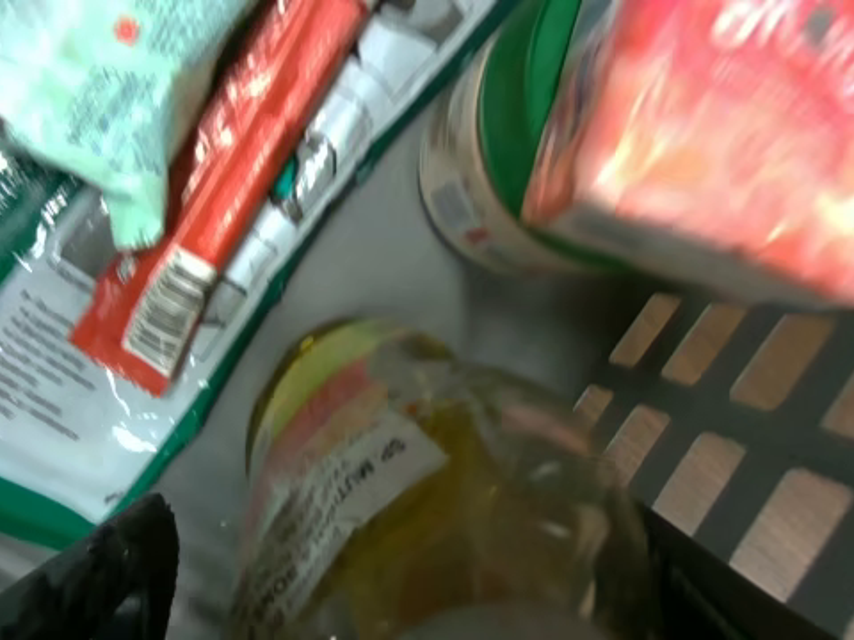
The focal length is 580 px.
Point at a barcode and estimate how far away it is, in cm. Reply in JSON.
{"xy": [168, 312], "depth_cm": 15.6}
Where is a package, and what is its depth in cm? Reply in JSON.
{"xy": [733, 148], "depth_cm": 8.2}
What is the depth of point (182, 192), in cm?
15.3
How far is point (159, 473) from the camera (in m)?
0.174
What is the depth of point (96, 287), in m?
0.162
